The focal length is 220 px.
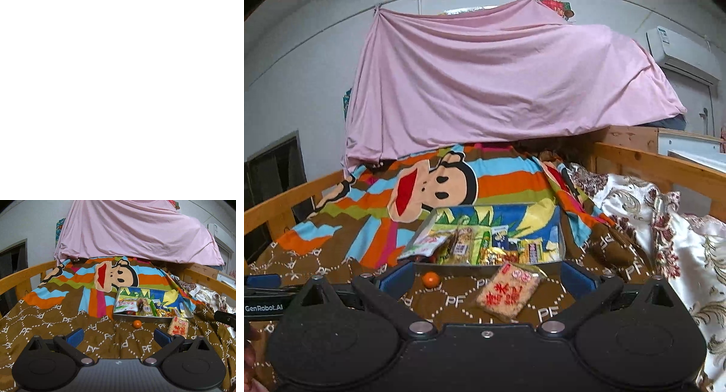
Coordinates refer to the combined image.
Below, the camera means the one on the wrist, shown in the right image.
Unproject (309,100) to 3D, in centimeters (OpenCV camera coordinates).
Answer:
(-125.5, -75.2, 106.4)

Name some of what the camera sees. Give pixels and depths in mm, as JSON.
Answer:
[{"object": "tray", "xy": [455, 267], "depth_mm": 431}, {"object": "rice cracker pack", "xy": [509, 294], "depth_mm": 335}]

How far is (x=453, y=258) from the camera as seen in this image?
0.46 meters

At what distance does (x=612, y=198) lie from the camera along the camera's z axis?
0.50 meters

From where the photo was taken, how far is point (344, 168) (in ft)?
2.92

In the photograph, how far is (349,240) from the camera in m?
0.50

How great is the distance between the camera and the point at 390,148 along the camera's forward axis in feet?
3.18

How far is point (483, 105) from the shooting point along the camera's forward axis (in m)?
0.85

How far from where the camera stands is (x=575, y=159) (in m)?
0.94

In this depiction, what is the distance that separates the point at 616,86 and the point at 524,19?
0.69 meters

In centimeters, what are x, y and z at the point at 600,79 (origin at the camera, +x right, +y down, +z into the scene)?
(42.8, -48.8, 67.6)

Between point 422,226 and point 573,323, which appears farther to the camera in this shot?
point 422,226

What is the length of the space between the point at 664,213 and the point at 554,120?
1.893 ft

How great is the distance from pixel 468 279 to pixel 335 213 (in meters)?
0.51

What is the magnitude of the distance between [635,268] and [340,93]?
163.1cm

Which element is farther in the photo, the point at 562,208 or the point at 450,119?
the point at 450,119

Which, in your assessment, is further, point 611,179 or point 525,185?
point 525,185

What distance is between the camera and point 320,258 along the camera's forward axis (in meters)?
0.41
